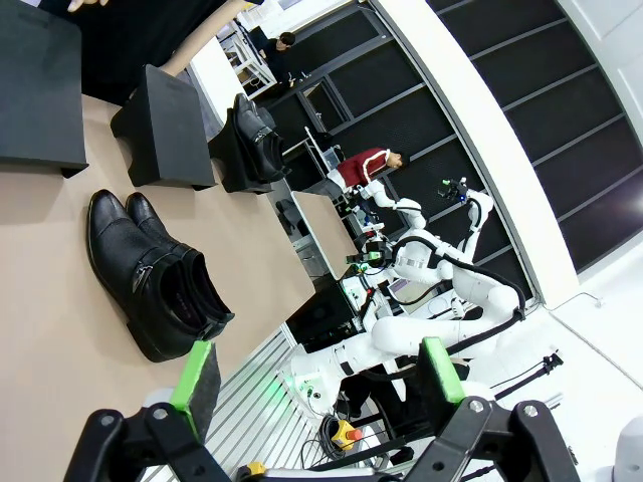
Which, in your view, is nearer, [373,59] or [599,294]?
[599,294]

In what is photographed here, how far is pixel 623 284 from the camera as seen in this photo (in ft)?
10.161

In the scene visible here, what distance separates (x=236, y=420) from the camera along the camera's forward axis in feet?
2.462

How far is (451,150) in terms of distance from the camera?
174.43 inches

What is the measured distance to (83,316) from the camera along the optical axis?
0.385 meters

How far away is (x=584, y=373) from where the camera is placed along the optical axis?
98.43 inches

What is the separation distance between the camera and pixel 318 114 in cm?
477.9

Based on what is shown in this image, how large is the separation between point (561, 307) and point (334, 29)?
477.1 centimetres

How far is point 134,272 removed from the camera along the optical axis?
16.96 inches

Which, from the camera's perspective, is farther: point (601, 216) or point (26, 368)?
point (601, 216)

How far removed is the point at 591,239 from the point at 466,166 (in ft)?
6.473

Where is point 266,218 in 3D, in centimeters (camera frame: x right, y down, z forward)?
(-17.6, -9.2, 117.5)

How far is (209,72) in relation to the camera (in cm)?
135.2

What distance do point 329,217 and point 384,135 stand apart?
2318mm

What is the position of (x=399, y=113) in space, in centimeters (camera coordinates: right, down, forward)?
(103.6, -175.1, 452.7)

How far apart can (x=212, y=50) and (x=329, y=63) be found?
3453mm

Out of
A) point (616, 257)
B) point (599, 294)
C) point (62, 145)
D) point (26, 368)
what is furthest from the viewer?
point (616, 257)

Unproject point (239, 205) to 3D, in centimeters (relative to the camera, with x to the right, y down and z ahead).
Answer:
(-23.3, -11.8, 102.5)

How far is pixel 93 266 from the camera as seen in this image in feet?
1.430

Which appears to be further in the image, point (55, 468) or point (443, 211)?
point (443, 211)

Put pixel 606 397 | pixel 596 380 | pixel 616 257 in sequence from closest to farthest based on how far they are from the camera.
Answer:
pixel 606 397 → pixel 596 380 → pixel 616 257

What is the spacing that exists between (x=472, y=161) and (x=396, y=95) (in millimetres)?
1313

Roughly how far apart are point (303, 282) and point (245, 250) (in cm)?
33.9
